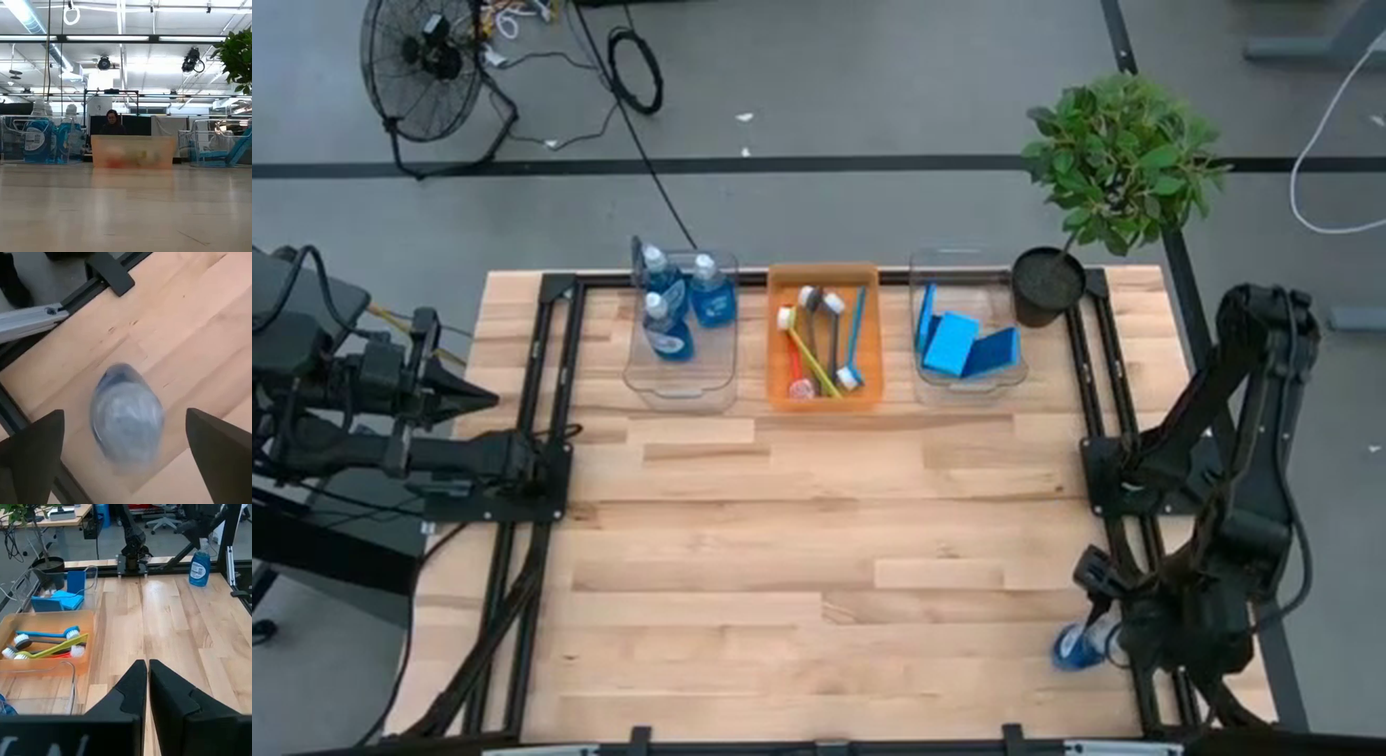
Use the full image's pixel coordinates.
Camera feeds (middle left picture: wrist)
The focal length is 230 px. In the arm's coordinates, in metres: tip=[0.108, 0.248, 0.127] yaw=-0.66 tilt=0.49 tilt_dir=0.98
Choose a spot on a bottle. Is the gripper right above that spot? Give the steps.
Bottle: pixel (127, 419)
Where the gripper would land: (122, 414)
Gap right in the picture ≈ 0.004 m
Gap up in the picture ≈ -0.003 m
Picture right, in the arm's axes = (cos(yaw), sin(yaw)) = (cos(-0.66), sin(-0.66)) = (0.790, -0.613)
Picture up, in the arm's axes = (-sin(yaw), cos(yaw)) = (0.613, 0.790)
Move = gap right * picture right + gap up * picture up = 0.004 * (0.790, -0.613) + (-0.003) * (0.613, 0.790) = (0.001, -0.005) m
Goal = tip + move = (0.108, 0.248) + (0.001, -0.005) = (0.109, 0.243) m
Length of the move = sqrt(0.001^2 + (-0.005)^2) = 0.005 m
Lined up (within 0.02 m)? 0.005 < 0.02, so yes
